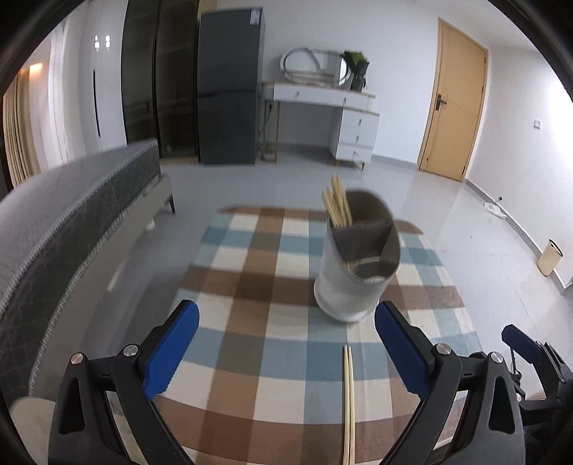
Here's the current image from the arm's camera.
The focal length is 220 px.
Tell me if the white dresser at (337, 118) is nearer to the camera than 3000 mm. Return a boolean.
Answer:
True
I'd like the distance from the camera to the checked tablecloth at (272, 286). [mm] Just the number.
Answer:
388
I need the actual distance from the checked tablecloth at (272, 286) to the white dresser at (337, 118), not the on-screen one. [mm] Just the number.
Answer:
1867
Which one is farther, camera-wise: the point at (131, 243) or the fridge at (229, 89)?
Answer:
fridge at (229, 89)
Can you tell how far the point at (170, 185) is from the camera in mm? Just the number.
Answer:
1061
